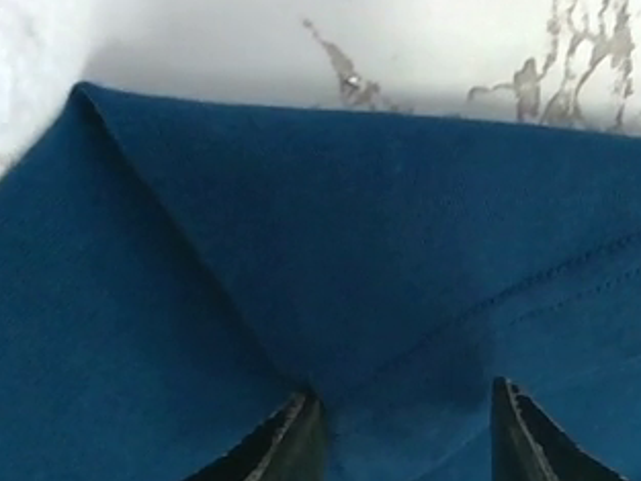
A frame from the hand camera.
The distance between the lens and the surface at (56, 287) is 5.2 inches.
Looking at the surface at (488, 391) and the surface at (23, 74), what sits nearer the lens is the surface at (23, 74).
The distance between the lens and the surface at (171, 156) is 5.0 inches.
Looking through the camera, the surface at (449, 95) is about 5.2 inches away.
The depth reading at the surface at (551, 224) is 5.5 inches.
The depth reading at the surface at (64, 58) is 4.8 inches.
